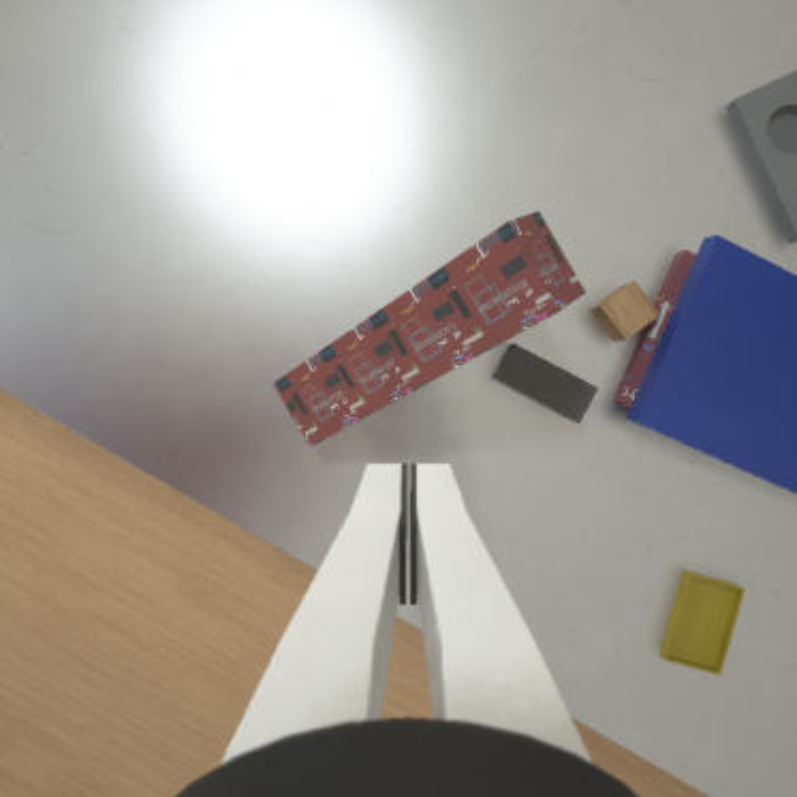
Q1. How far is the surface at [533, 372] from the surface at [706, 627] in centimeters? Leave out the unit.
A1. 26.3

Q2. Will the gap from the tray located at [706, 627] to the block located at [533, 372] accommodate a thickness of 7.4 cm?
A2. Yes

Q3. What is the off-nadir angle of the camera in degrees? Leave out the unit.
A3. 3

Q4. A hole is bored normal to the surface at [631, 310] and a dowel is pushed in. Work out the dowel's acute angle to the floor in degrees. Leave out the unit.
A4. 90

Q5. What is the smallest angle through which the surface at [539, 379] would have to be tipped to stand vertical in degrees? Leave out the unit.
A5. 90

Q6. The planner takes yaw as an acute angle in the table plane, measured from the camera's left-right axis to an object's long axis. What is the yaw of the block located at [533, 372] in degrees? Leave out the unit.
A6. 28

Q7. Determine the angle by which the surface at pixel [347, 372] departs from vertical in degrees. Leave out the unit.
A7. 51

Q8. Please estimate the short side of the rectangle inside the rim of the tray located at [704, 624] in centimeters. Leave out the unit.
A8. 4.5

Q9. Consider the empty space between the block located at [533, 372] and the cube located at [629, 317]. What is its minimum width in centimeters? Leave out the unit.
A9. 4.3

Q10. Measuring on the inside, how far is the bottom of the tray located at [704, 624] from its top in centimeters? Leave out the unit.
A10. 0.8

